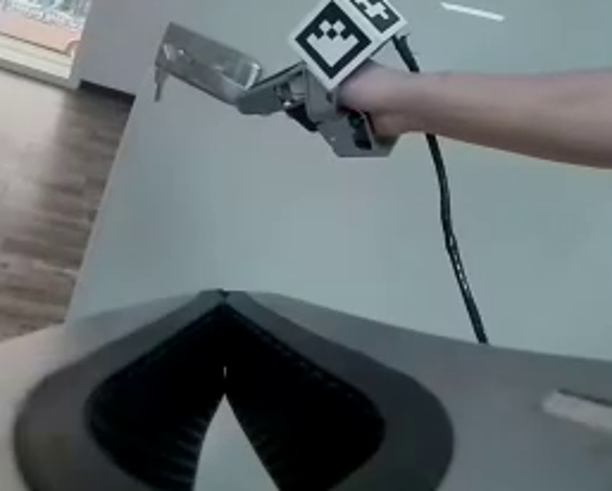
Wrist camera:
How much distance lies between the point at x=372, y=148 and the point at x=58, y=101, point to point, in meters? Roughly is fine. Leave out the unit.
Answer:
2.8
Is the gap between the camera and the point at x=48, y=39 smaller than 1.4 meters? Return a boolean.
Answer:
false
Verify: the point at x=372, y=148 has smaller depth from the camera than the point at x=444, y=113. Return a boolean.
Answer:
false
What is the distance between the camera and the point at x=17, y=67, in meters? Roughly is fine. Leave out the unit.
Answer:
2.1
